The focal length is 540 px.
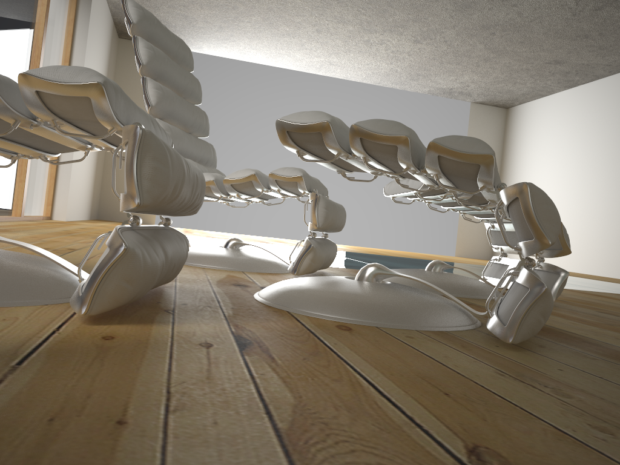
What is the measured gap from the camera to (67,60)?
5.07 meters

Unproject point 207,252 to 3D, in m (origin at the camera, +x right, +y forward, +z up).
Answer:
(-0.38, 2.00, -0.13)

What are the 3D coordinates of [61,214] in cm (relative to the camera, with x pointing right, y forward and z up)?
(-236, 509, 2)

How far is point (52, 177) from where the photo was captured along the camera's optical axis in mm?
5032

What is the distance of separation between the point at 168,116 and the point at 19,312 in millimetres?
1396

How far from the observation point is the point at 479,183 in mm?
1059

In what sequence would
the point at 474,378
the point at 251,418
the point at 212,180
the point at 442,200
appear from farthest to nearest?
1. the point at 442,200
2. the point at 212,180
3. the point at 474,378
4. the point at 251,418

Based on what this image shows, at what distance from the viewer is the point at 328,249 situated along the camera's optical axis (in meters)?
2.09

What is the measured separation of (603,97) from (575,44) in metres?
1.27

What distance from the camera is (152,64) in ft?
6.61

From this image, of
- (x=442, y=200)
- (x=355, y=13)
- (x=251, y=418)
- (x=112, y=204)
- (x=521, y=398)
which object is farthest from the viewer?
(x=112, y=204)

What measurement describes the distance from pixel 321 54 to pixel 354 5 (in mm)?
1620

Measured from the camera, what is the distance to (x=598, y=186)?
656cm

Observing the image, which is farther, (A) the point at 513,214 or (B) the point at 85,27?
(B) the point at 85,27

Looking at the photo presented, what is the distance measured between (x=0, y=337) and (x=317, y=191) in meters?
1.39

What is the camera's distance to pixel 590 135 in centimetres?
680

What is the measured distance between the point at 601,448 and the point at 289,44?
21.9 feet

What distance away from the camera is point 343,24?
5.88 metres

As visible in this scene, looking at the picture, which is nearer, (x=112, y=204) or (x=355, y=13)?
(x=355, y=13)

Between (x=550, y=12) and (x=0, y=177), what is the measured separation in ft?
15.9

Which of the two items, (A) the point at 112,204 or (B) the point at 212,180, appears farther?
(A) the point at 112,204

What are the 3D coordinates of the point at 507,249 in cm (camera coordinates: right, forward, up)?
(82, 224, -14)

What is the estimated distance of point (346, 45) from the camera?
6.52 m
